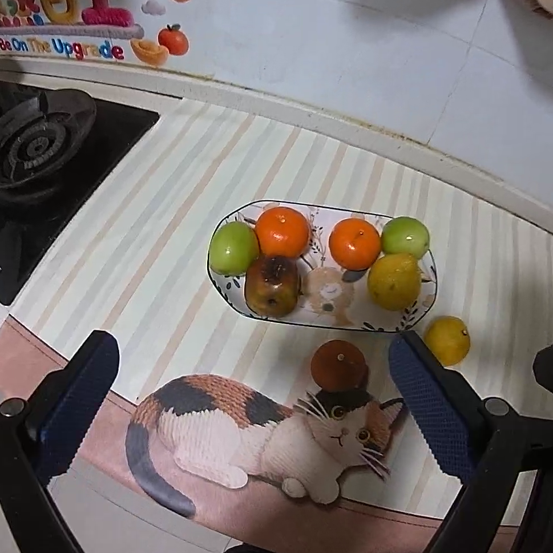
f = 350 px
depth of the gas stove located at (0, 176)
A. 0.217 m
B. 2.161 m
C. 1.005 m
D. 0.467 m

D

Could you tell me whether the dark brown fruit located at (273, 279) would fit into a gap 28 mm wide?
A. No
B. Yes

A

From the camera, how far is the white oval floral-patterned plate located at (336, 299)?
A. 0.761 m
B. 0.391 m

B

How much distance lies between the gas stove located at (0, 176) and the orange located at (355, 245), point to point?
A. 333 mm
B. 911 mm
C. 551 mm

C

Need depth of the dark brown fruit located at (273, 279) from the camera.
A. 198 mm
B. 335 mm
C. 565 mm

B

